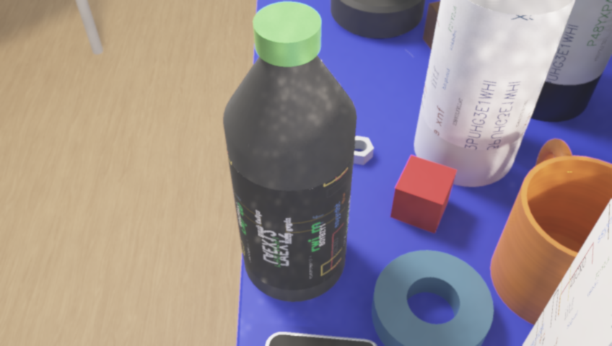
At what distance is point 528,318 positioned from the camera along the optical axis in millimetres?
382

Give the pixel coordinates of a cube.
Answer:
(422,193)

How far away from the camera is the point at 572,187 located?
387mm

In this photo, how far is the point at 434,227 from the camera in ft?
1.389

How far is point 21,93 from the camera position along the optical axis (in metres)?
1.583

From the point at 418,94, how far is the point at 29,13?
1622mm

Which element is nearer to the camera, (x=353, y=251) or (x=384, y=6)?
(x=353, y=251)

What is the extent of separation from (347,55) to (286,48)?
29.8cm

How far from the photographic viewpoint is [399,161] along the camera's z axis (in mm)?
472

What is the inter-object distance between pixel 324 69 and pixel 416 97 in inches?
9.50

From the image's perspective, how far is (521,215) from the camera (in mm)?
348

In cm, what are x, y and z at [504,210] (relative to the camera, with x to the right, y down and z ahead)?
(14.2, 2.7, 44.1)

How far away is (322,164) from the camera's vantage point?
0.981 ft

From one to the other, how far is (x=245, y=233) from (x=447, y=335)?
0.132 meters

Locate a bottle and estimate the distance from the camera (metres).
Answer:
(291, 158), 0.292 metres

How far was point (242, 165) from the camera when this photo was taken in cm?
30.8

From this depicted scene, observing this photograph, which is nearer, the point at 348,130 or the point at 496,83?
the point at 348,130

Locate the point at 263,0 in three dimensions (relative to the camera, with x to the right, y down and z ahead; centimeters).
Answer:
(-4.2, -17.0, 61.0)

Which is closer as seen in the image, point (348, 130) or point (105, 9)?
point (348, 130)
